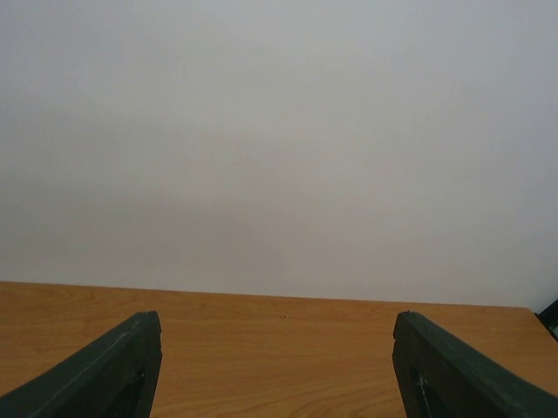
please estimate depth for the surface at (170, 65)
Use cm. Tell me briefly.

The scene depth at the surface at (170, 65) is 33.4 cm.

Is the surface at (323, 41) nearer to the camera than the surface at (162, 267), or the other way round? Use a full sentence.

The nearer to the camera, of the surface at (162, 267) and the surface at (323, 41), is the surface at (323, 41).

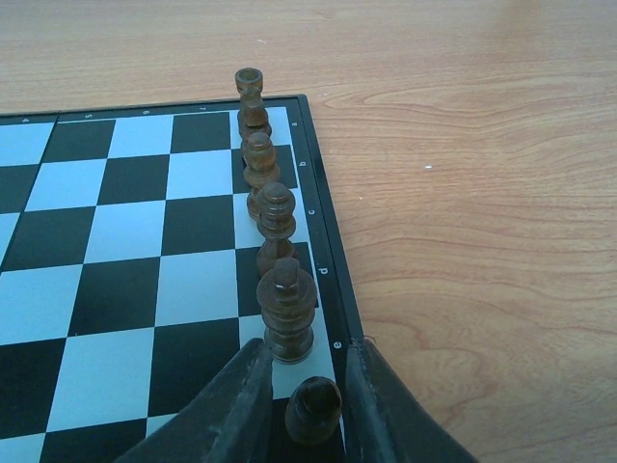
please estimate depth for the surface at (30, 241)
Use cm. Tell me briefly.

The scene depth at the surface at (30, 241) is 16.2 cm.

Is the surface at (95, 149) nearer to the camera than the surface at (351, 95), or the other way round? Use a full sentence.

The nearer to the camera, of the surface at (351, 95) and the surface at (95, 149), is the surface at (95, 149).

